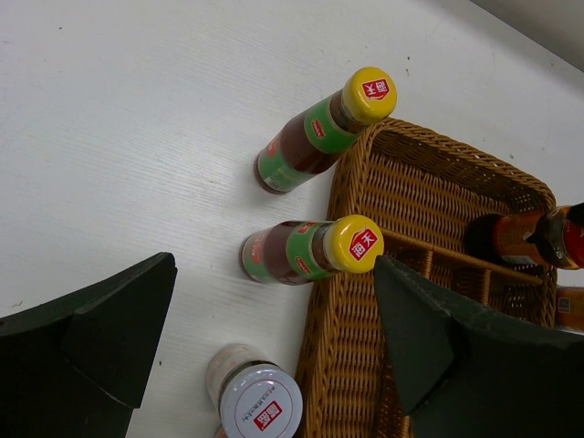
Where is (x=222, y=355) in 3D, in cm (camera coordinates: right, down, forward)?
(-5.9, 12.4, 33.3)

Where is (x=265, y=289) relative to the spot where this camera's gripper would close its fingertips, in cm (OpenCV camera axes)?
(-1.5, 5.3, 22.2)

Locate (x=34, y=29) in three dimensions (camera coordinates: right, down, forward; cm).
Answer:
(-23.2, -17.8, 32.8)

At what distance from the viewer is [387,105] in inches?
8.56

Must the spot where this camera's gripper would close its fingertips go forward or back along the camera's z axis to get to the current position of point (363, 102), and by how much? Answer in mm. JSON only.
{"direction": "forward", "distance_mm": 65}

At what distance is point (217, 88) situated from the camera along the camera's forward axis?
382 millimetres

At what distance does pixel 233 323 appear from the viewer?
35.6cm

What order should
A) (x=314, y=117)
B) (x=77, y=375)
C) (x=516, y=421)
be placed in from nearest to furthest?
(x=516, y=421) → (x=77, y=375) → (x=314, y=117)

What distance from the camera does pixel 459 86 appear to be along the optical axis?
505 millimetres

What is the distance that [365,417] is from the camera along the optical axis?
1.263 ft

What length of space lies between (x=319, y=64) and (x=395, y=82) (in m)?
0.11

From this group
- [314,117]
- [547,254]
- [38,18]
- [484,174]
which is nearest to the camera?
[314,117]

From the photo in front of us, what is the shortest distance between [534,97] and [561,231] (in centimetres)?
32.3

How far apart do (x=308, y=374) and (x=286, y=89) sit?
30.4 cm

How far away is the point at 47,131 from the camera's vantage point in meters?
0.32

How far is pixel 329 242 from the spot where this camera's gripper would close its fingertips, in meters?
0.06

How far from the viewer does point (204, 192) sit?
363 millimetres

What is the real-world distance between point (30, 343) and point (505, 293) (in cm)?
52.8

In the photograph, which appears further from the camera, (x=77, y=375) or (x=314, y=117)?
(x=314, y=117)

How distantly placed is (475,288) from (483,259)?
0.05m

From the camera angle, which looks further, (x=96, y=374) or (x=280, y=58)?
(x=280, y=58)

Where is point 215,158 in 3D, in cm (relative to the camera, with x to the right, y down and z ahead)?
(-7.2, -6.6, 37.1)

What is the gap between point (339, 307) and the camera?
1.091ft

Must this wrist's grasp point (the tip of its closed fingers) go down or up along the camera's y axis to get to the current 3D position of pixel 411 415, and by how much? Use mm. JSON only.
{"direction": "down", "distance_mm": 40}

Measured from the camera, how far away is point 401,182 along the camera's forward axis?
0.44 metres

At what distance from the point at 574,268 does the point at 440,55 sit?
32.5 cm

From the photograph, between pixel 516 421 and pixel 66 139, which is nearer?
pixel 516 421
